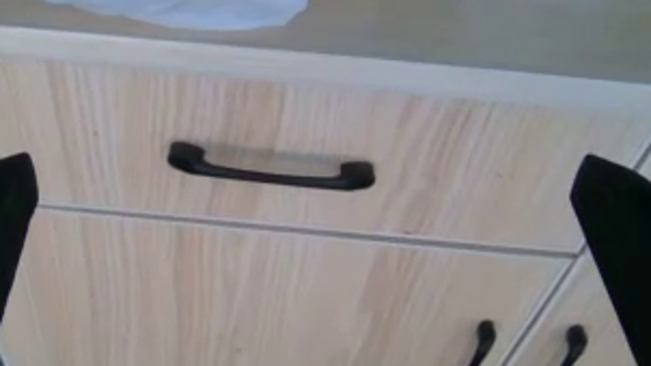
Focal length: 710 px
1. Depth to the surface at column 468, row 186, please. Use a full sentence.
The estimated depth of the surface at column 468, row 186 from the camera is 47.3 cm.
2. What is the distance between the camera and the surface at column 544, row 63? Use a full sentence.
From where the picture was taken, the surface at column 544, row 63 is about 41.9 cm away.
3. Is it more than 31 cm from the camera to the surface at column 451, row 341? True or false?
True
